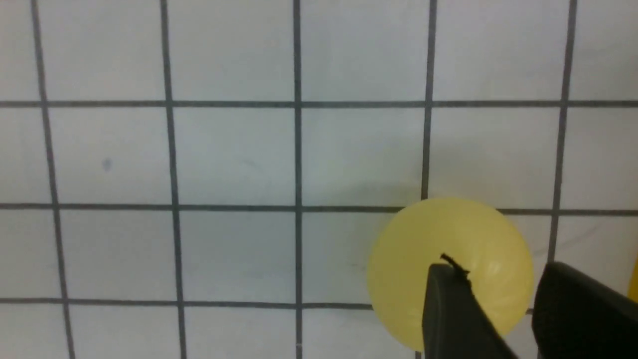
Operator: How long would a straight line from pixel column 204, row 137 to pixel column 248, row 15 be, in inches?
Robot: ~1.8 inches
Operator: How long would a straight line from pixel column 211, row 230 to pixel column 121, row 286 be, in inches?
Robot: ~1.7 inches
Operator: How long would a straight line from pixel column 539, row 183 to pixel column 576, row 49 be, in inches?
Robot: ~1.9 inches
